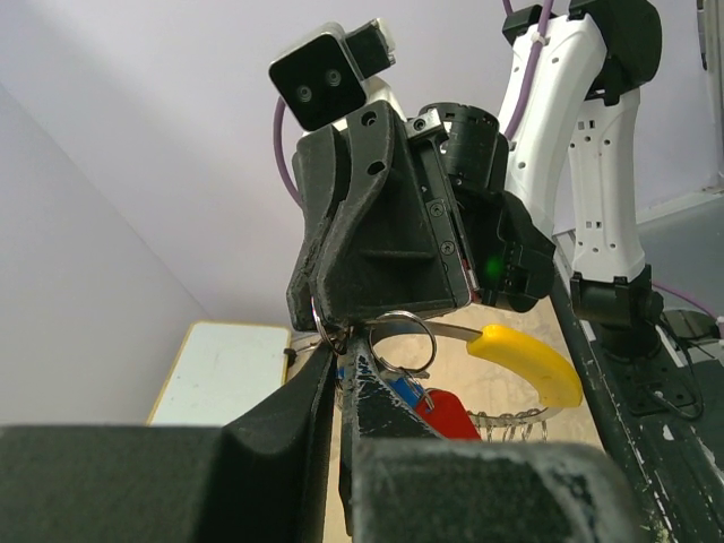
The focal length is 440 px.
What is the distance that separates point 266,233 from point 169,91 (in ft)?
0.983

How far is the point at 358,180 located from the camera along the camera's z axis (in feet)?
0.607

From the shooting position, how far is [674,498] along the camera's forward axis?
17.24 inches

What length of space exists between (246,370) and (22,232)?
43.3cm

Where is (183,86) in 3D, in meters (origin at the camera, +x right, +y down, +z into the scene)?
(-0.305, -0.313, 0.723)

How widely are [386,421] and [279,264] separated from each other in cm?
86.1

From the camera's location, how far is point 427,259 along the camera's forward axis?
0.189 meters

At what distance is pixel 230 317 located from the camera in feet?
3.363

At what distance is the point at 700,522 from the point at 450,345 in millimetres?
390

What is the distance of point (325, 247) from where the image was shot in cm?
15.0

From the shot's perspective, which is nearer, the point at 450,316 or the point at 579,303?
the point at 579,303

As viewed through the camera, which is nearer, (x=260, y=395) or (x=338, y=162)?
(x=338, y=162)

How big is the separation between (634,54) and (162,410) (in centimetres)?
80.0

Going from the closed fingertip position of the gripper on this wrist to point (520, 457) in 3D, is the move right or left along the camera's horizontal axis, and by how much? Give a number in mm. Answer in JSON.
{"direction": "right", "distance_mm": 20}

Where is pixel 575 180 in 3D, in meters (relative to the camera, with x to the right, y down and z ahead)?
(0.222, -0.102, 0.468)

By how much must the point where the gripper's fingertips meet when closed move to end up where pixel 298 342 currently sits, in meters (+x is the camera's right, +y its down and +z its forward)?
(-0.143, 0.120, 0.809)

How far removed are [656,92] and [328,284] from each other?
750 millimetres

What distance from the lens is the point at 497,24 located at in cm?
62.7

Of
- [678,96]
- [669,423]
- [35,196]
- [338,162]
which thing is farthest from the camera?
[35,196]

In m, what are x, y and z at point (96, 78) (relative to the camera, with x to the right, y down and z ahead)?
(-0.455, -0.330, 0.730)

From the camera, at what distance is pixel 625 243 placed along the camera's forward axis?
46.6cm

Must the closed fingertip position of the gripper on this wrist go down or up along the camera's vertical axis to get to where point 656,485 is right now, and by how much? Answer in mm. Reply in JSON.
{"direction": "down", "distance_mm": 194}

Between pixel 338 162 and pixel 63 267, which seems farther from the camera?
pixel 63 267

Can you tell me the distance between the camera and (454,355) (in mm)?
720

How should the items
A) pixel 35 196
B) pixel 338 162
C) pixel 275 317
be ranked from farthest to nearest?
pixel 275 317, pixel 35 196, pixel 338 162

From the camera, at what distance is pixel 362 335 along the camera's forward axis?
145 millimetres

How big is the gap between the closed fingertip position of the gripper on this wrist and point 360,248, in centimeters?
3.6
